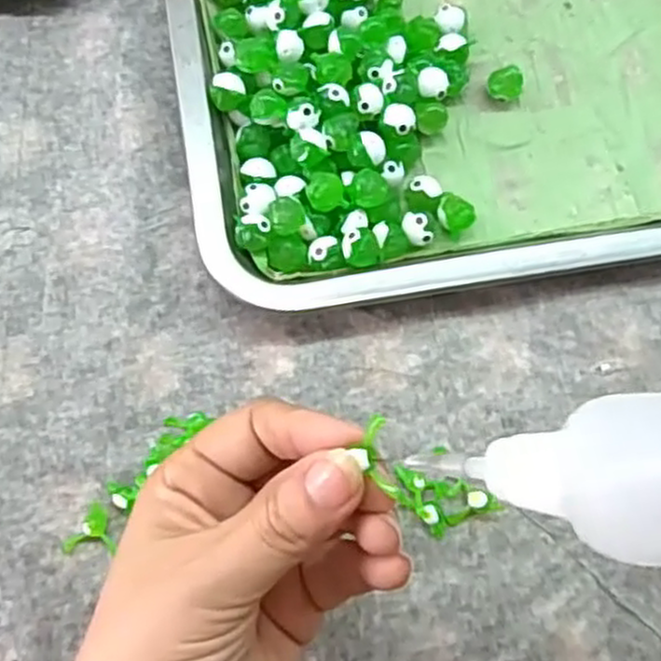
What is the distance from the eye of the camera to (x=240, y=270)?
29.0 centimetres

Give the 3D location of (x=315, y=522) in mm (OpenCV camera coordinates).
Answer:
(-5, 47, 196)

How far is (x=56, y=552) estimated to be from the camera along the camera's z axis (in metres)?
0.278

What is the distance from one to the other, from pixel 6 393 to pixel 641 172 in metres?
0.285

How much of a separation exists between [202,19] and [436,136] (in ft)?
0.388

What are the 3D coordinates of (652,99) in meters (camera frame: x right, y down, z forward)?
(0.146, -0.108, 0.342)

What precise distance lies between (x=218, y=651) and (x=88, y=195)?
195mm

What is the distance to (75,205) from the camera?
0.309m

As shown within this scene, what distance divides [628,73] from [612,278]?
10.3cm

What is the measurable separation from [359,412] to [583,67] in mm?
193

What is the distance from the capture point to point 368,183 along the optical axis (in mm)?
296

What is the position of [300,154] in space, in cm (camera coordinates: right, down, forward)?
(-1.3, -7.4, 30.0)

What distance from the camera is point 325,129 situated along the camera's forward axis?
0.303 m

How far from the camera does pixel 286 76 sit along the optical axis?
11.86 inches

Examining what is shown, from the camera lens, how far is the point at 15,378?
0.953 feet

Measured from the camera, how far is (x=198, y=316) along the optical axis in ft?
1.000

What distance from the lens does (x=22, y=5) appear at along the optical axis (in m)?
0.330
